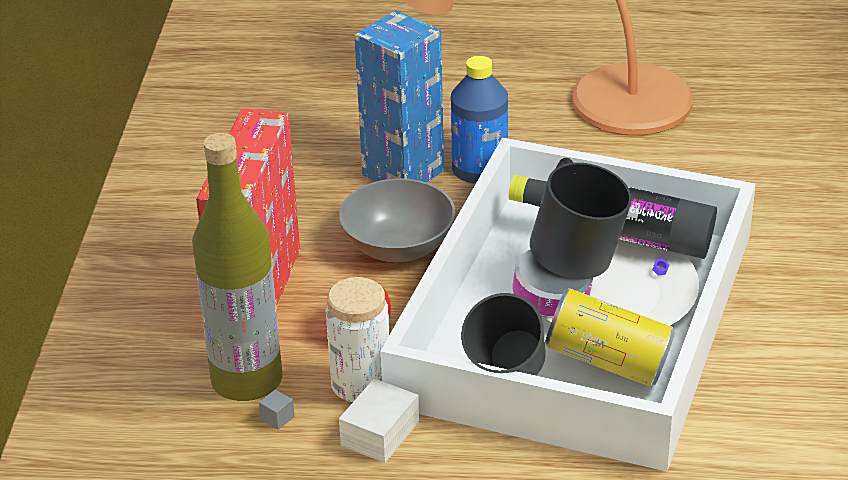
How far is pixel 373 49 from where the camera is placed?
79.17 inches

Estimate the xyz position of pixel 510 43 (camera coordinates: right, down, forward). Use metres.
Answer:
(0.117, -0.266, 2.379)

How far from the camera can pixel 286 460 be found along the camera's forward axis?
5.771 feet

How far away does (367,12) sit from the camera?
2.453m

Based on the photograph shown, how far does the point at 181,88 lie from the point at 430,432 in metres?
0.732

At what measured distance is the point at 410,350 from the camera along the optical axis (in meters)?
1.773

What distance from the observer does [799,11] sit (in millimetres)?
2427

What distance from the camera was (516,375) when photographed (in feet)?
5.706

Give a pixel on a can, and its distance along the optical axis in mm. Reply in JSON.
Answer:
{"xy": [610, 337], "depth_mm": 1789}

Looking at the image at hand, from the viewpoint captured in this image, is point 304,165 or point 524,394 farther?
point 304,165

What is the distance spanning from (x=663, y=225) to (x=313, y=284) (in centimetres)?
39.6

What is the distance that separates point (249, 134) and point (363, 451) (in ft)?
1.207

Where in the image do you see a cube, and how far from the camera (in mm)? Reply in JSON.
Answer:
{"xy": [276, 409], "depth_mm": 1782}

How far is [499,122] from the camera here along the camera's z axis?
2080 mm

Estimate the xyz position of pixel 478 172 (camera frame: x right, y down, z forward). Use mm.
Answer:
(66, -81, 2114)

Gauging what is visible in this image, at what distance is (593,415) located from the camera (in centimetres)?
172.3

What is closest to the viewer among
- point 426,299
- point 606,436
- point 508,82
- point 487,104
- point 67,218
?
point 606,436

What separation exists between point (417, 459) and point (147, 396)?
0.300 metres

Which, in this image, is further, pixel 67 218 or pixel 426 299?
pixel 67 218
